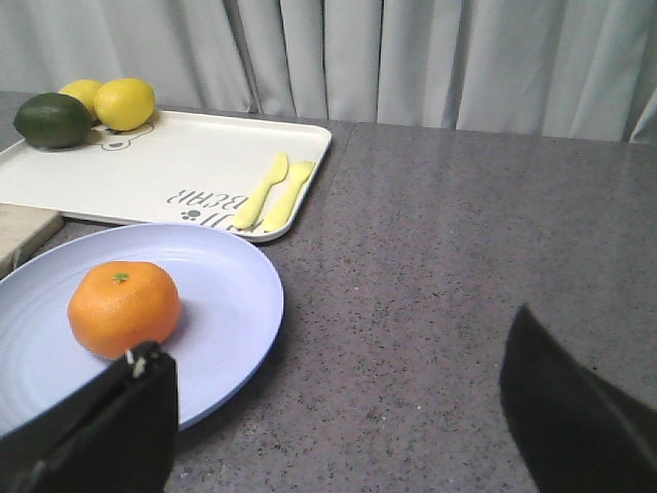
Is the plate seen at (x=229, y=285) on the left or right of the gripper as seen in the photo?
Left
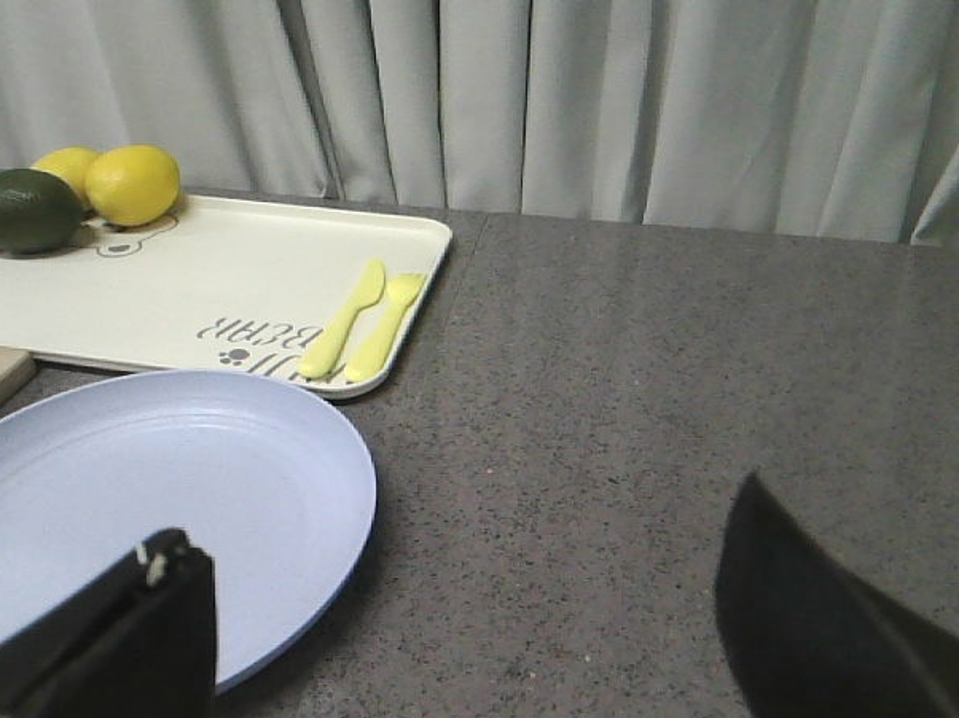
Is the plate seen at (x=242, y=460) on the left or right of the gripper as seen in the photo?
Left
